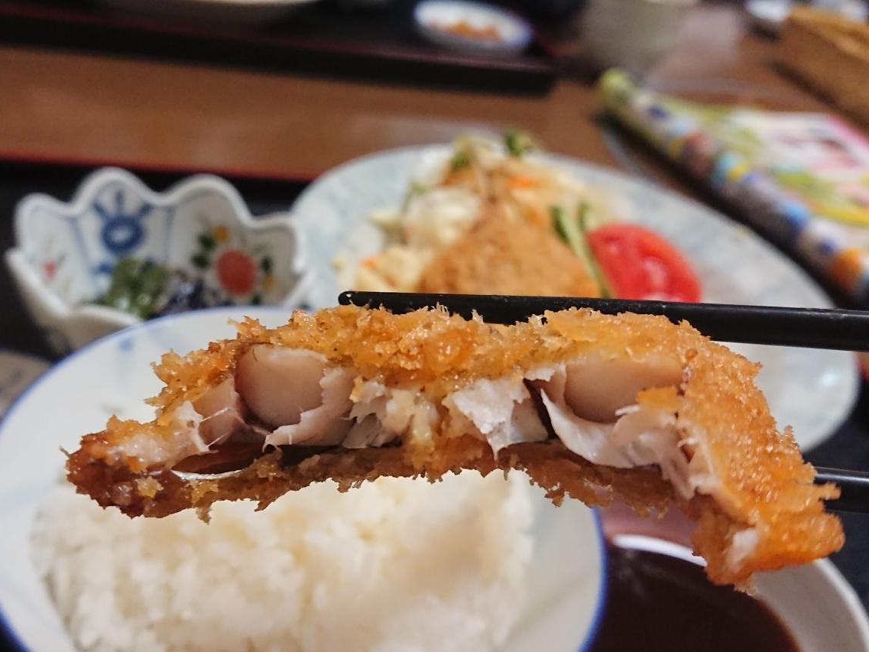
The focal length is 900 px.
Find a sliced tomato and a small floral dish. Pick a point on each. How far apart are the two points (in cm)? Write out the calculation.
Sliced tomato: pixel (642, 264), depth: about 35.7 cm
Small floral dish: pixel (146, 255), depth: about 29.3 cm
Difference in the image plane: about 18.1 cm
Depth difference = 35.7 - 29.3 = 6.4 cm
Distance = sqrt(difference in the image plane^2 + depth difference^2) = sqrt(18.1^2 + 6.4^2) = 19.2 cm
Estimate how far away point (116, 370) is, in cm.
23.1
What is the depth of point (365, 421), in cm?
16.0
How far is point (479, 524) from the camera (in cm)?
22.4
